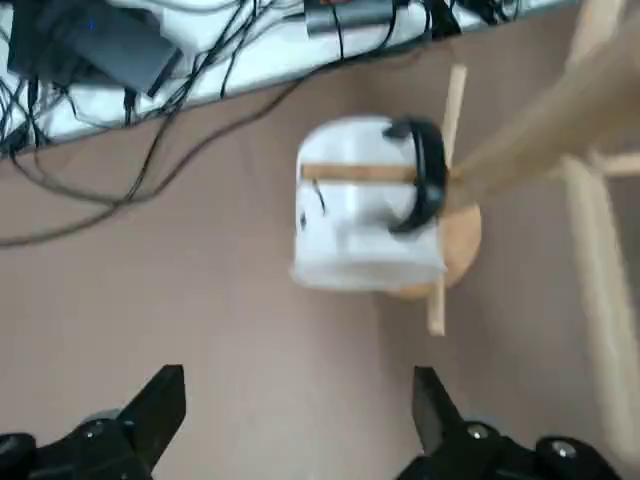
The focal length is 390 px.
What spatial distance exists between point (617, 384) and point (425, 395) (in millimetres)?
49

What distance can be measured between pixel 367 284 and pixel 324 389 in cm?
21.3

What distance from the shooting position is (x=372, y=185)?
190 mm

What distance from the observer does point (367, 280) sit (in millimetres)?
239

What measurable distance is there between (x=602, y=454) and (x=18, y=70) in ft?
2.415

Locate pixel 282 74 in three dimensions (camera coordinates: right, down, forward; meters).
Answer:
(-0.044, -0.190, 0.429)

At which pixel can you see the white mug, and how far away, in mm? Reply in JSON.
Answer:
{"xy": [355, 215], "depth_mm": 190}

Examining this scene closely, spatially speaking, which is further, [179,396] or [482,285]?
[482,285]

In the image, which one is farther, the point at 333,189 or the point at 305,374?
the point at 305,374

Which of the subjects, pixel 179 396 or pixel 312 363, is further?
pixel 312 363

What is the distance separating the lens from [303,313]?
0.421 meters

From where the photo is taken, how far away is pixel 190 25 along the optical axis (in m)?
0.432

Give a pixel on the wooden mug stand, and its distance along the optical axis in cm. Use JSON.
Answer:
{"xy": [461, 240], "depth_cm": 39.9}

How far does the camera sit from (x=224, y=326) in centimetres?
42.3

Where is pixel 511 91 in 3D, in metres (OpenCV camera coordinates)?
(0.208, -0.169, 0.421)

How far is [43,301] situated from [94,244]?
0.283 ft

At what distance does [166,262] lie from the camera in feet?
1.407

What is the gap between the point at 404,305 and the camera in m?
0.417

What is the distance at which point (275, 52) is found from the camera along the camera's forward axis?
0.428 m
